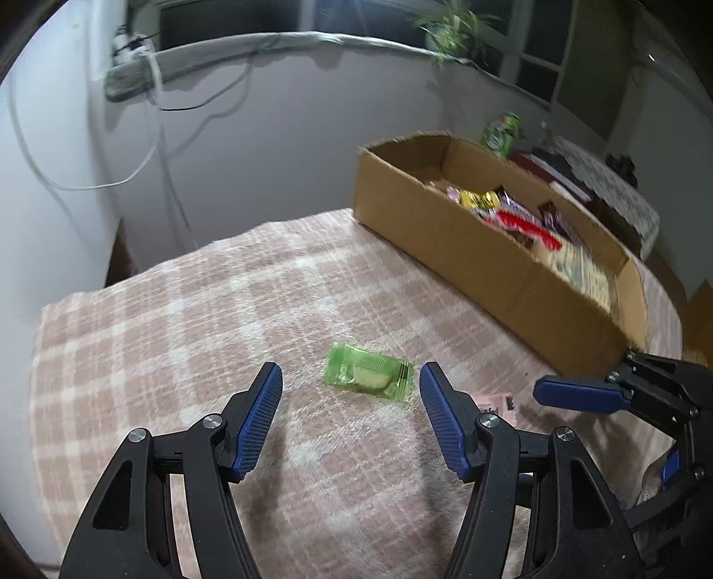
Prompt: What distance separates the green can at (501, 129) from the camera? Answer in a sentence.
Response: From the lens, the green can at (501, 129) is about 71.4 centimetres away.

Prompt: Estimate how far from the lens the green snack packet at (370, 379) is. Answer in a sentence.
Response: The camera is separated from the green snack packet at (370, 379) by 13.9 centimetres.

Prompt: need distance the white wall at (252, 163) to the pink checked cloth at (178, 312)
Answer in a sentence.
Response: The pink checked cloth at (178, 312) lies at a distance from the white wall at (252, 163) of about 49.4 centimetres.

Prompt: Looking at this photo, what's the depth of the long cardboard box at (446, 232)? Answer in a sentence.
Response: The distance between the lens and the long cardboard box at (446, 232) is 16.7 centimetres.

